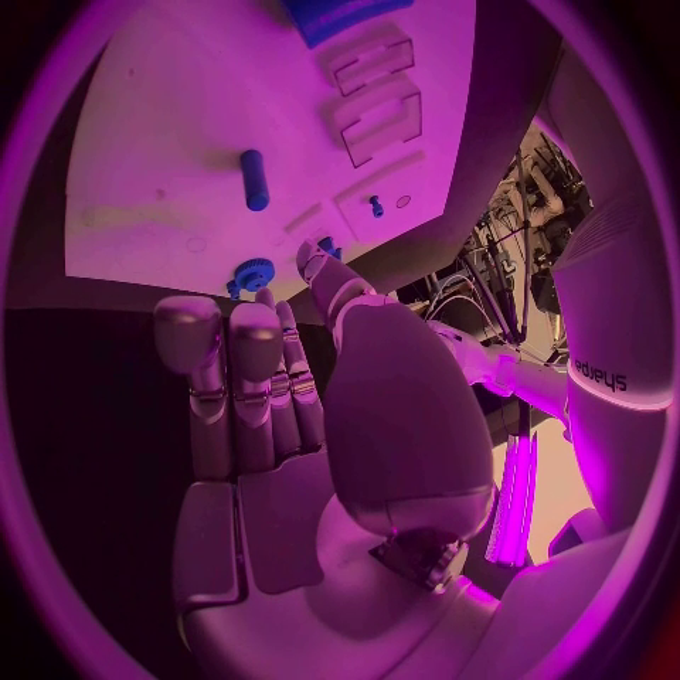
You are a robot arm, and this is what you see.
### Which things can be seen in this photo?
A robotic hand, a pale work surface, a blue rod, a round toothed blue part, other blue pieces, clear frame-like pieces and parts of a robot arm are in view.

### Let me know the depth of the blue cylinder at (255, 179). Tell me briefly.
103 mm.

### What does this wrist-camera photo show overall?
A robotic hand with several jointed fingers reaches toward a pale board or tabletop that looks pink under purple light. Several blue parts and some clear frame-like pieces are on the surface. Robot arm parts and a cluttered background with cables are visible to the right.

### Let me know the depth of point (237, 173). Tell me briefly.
Roughly 119 mm from the viewpoint.

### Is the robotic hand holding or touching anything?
The hand isn't clearly gripping anything, though its thumb tip is close to a small blue part and it's hard to tell if they touch.

